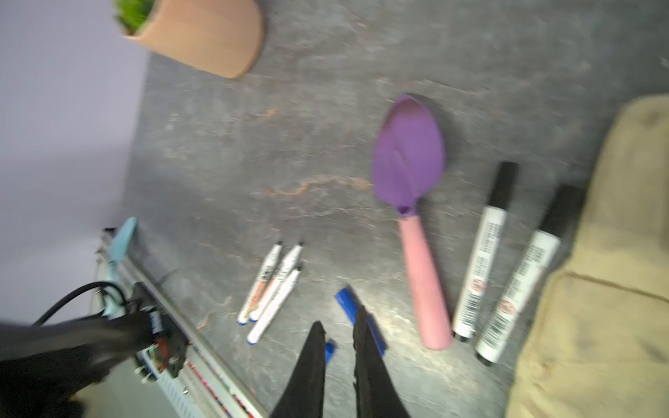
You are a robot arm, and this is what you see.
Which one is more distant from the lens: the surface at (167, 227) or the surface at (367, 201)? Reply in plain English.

the surface at (167, 227)

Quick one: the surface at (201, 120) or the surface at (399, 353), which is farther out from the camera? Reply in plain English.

I'd go with the surface at (201, 120).

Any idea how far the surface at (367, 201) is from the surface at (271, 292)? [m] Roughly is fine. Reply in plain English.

Straight line: 0.16 m.

